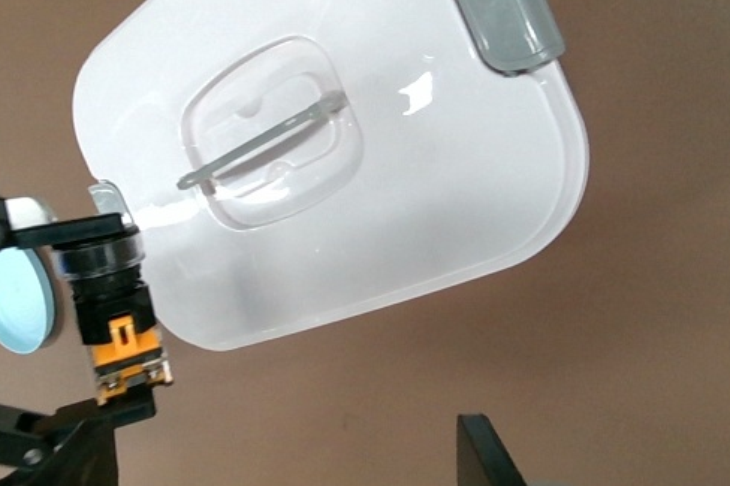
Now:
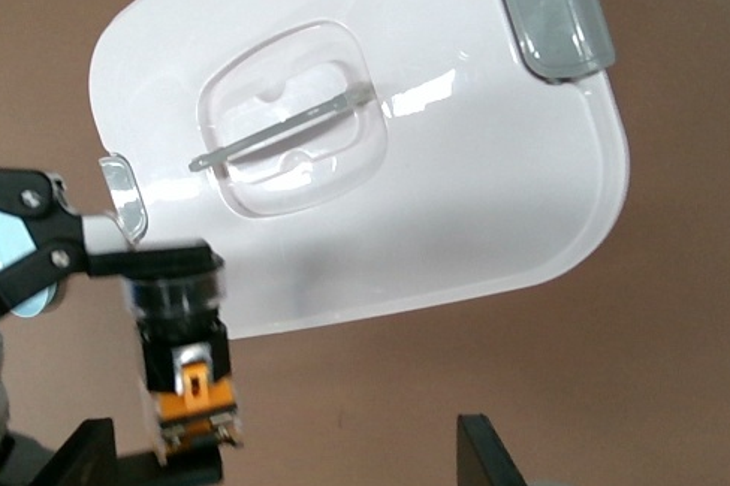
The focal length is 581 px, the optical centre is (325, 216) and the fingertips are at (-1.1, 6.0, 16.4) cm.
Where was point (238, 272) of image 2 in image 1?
[231, 283]
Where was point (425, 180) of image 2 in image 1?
[401, 178]
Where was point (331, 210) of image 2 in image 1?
[315, 215]
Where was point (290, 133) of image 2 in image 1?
[271, 145]
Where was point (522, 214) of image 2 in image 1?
[492, 203]
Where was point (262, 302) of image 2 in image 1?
[256, 310]
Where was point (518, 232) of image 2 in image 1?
[489, 221]
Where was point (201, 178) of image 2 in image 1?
[191, 198]
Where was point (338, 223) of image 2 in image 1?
[323, 227]
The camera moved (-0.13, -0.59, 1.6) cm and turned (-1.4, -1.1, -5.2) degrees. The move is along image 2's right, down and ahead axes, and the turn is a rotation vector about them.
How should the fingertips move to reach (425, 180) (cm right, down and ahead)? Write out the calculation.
In image 1: (401, 178)
Lens distortion: small, but the shift is too small to rely on once the turn is undone
Depth by eye ≈ 29.7 cm
Right of the camera = (x − centre x) × depth / focal length = (425 − 325) × 29.7 / 581 = 5.1 cm
Down from the camera = (y − centre y) × depth / focal length = (180 − 216) × 29.7 / 581 = -1.8 cm
From the fingertips = (right, down, depth) − fingertips = (5.1, -1.8, 29.7) − (-1.1, 6.0, 16.4) = (6.2, -7.8, 13.3) cm
Would closing now pinch that exact spot? no
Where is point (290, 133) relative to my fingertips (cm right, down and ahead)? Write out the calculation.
In image 1: (271, 145)
Lens distortion: small
Corrected for the turn = (271, 145) rotated by (1.4, 1.1, 5.2) degrees = (289, 127)
Parallax in y = 127 − 133 = -6 px, too small to triangulate
Depth by eye ≈ 33.1 cm
Right of the camera = (x − centre x) × depth / focal length = (290 − 325) × 33.1 / 581 = -2.0 cm
Down from the camera = (y − centre y) × depth / focal length = (133 − 216) × 33.1 / 581 = -4.7 cm
From the fingertips = (right, down, depth) − fingertips = (-2.0, -4.7, 33.1) − (-1.1, 6.0, 16.4) = (-0.9, -10.7, 16.7) cm
Would closing now pinch that exact spot? no
